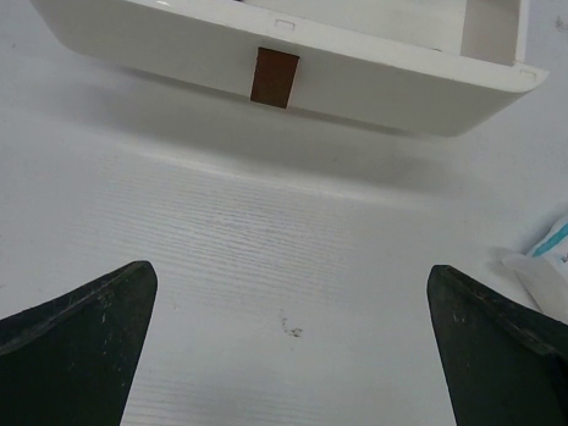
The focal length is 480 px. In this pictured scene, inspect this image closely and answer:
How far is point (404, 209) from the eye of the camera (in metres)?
0.359

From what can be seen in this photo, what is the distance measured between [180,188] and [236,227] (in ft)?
0.159

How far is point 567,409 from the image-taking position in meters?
0.068

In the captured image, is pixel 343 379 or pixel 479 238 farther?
pixel 479 238

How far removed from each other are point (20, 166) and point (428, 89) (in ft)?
0.896

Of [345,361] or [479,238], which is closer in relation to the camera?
[345,361]

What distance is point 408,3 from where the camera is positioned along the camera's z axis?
11.77 inches

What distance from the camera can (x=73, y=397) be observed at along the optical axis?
10.1cm

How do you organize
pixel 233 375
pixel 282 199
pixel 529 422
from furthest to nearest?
pixel 282 199 → pixel 233 375 → pixel 529 422

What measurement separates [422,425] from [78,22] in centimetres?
33.0

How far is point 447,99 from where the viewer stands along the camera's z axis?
0.248 meters

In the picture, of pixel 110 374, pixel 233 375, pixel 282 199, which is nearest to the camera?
pixel 110 374

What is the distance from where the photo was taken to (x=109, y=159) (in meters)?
0.342

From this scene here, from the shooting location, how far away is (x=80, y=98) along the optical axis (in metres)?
0.348

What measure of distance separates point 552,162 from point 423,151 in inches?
4.47

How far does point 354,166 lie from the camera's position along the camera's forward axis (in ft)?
1.184

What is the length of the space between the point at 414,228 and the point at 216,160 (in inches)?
6.14

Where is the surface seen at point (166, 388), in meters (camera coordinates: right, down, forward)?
(-0.077, 0.116, 0.317)

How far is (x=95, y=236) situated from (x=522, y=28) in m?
0.288

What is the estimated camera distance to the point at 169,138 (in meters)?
0.350

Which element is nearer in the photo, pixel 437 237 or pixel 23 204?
pixel 23 204

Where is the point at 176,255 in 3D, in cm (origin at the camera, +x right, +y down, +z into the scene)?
(-7.4, 3.0, 33.4)

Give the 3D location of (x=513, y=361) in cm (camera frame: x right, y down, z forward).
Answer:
(4.3, 2.8, 8.7)
